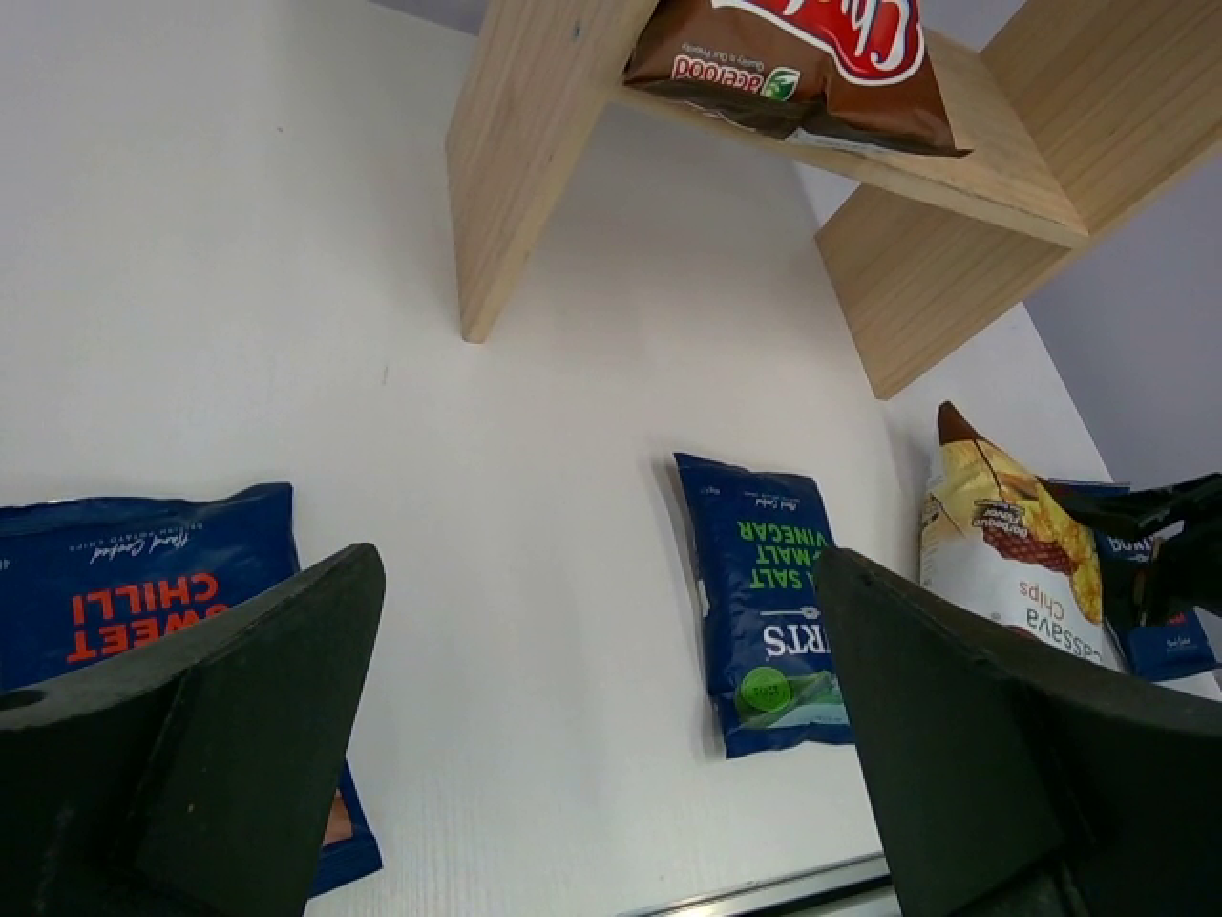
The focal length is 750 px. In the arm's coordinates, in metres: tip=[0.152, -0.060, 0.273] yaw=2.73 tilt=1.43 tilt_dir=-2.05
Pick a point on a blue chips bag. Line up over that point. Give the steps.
Blue chips bag: at (760, 524)
Going straight down, the gripper lands at: (371, 766)
Gap right in the image ≈ 0.222 m
Gap up in the image ≈ 0.167 m
Image right, in the arm's axes = (cos(yaw), sin(yaw)) = (cos(2.73), sin(2.73)) = (-0.916, 0.400)
Image up, in the arm's axes = (-sin(yaw), cos(yaw)) = (-0.400, -0.916)
Move = gap right * image right + gap up * image up = 0.222 * (-0.916, 0.400) + 0.167 * (-0.400, -0.916) = (-0.270, -0.064) m
New position = tip + move = (0.152, -0.060) + (-0.270, -0.064) = (-0.118, -0.124) m
Length of the move = sqrt((-0.270)^2 + (-0.064)^2) = 0.277 m
Lined up before the move (within 0.02 m)? 0.277 >= 0.02, so no
